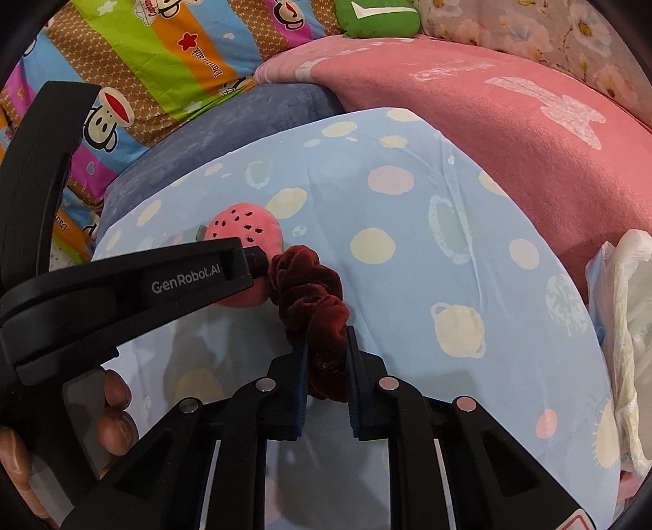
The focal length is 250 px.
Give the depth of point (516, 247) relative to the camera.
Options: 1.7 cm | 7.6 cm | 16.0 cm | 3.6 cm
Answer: 16.0 cm
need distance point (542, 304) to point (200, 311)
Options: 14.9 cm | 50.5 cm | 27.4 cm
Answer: 27.4 cm
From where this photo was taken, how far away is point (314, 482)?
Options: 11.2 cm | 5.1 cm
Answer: 11.2 cm
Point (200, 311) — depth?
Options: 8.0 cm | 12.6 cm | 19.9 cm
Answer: 19.9 cm
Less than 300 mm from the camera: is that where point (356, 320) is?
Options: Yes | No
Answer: Yes
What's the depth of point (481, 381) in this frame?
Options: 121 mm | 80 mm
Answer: 121 mm
